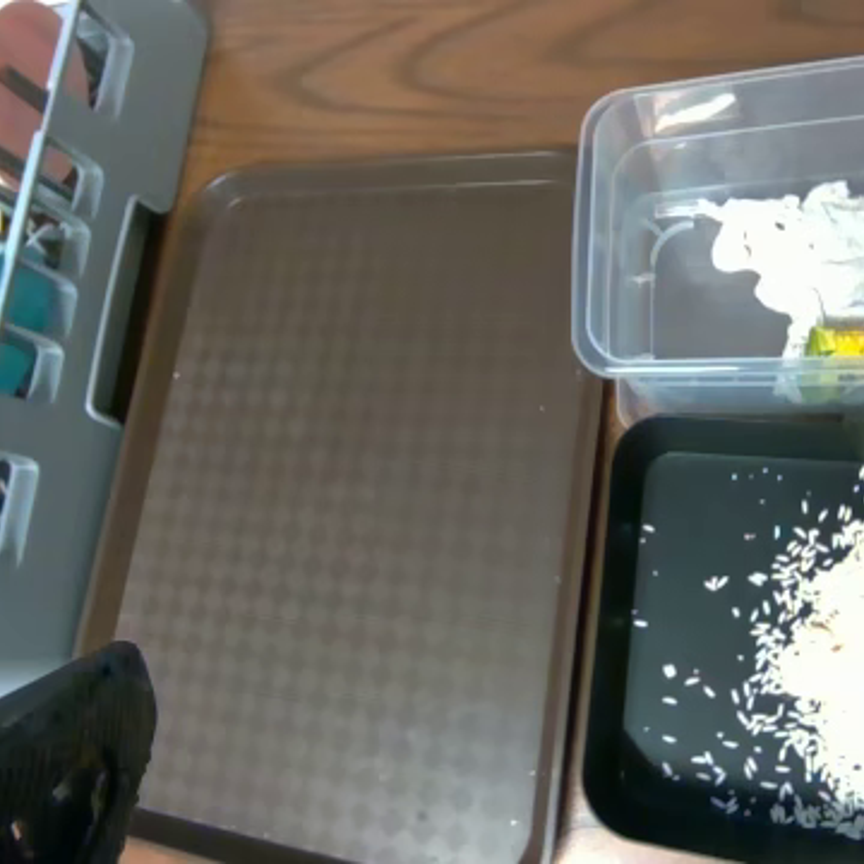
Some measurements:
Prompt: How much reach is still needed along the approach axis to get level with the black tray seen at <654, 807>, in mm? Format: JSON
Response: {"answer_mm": 185}

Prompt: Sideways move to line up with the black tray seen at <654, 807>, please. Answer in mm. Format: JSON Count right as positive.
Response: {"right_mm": 59}

